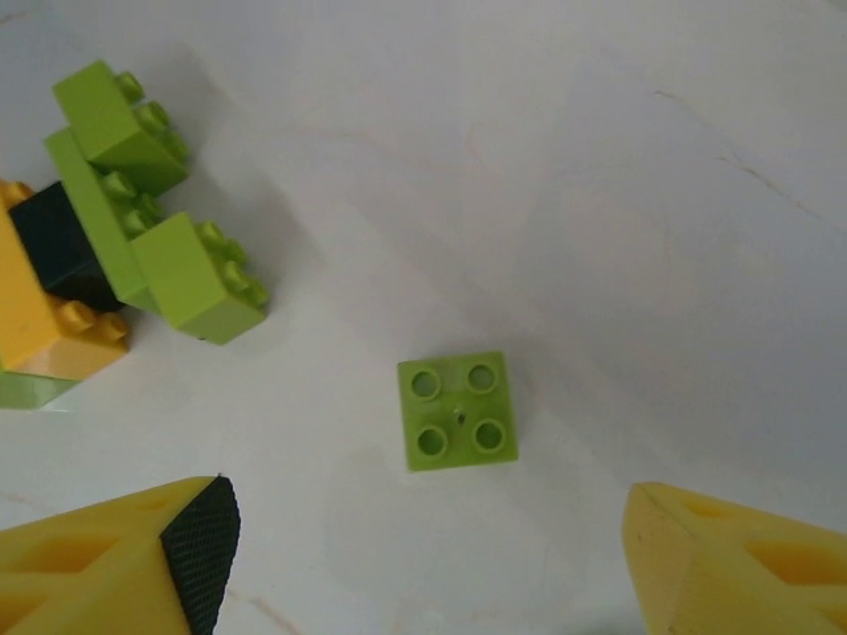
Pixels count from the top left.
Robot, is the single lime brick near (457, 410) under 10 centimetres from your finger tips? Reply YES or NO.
YES.
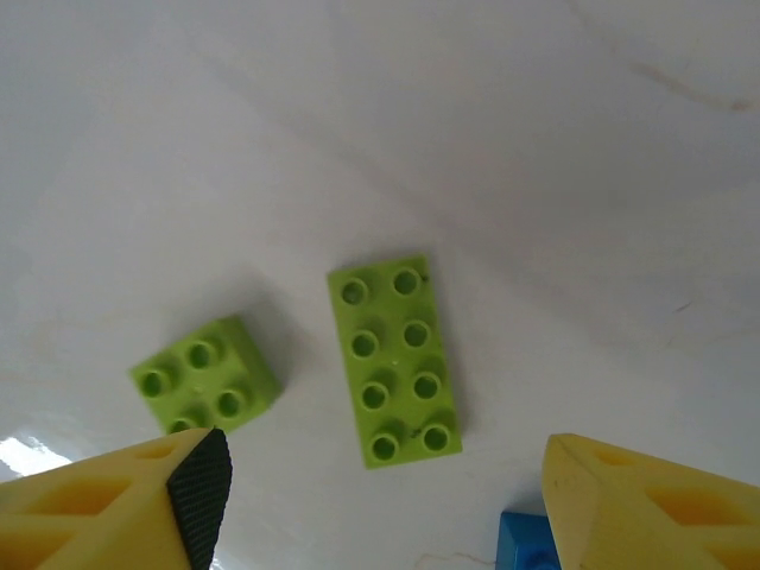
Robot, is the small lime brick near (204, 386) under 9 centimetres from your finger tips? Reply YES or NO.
YES.
